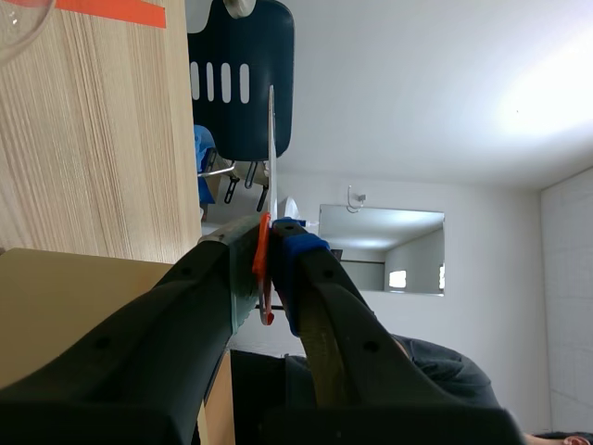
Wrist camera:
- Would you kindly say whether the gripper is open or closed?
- The gripper is closed on something thin.
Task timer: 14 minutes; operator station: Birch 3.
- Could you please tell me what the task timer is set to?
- 14 minutes
- Work out whether the surface at <97, 108> or the point at <75, 307> is the more distant one.
- The surface at <97, 108>
- How long would a straight line from the surface at <494, 270> to the point at <75, 307> be?
- 2.83m
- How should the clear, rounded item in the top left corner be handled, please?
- Gently, in case it's breakable.
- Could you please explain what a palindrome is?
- A palindrome is a word or phrase that reads the same backwards as forwards, such as "level".
- How far off is the surface at <474, 347> from whoever took this picture?
- 2.52m
- Depth estimate for the surface at <383, 218>, please.
- 2.70m
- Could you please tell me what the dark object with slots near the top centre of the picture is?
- It looks like the back of a dark plastic chair.
